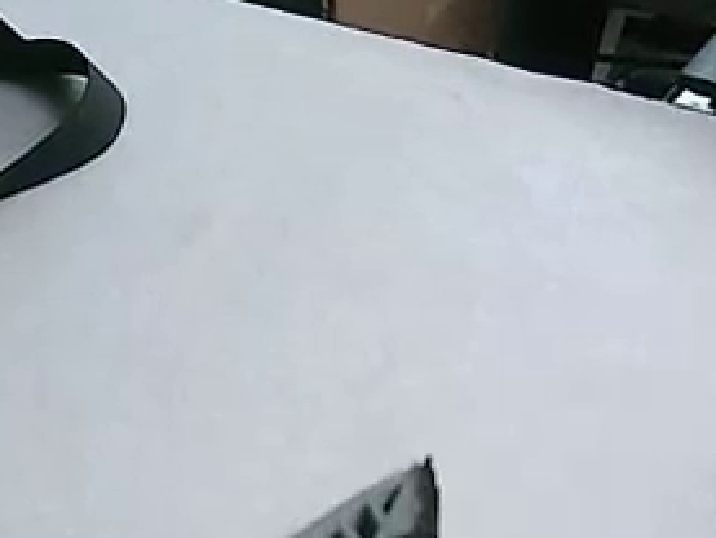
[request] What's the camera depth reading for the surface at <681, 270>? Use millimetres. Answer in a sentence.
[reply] From the lens, the surface at <681, 270> is about 373 mm away.
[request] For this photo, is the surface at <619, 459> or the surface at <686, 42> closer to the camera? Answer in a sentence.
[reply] Between the surface at <619, 459> and the surface at <686, 42>, the one that comes first in depth is the surface at <619, 459>.
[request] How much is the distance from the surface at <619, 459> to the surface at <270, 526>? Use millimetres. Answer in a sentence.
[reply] The actual distance between the surface at <619, 459> and the surface at <270, 526> is close to 91 mm.
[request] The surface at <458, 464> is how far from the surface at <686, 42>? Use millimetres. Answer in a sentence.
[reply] Between the surface at <686, 42> and the surface at <458, 464>, the distance is 1705 mm.
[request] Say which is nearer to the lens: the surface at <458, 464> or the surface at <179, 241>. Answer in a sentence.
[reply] Of the surface at <179, 241> and the surface at <458, 464>, the one nearer the lens is the surface at <458, 464>.
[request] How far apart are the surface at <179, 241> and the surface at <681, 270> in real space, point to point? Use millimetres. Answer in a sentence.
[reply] A straight line from the surface at <179, 241> to the surface at <681, 270> would be 161 mm long.
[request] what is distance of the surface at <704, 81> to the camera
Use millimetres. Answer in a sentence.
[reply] The range from the camera to the surface at <704, 81> is 727 mm.
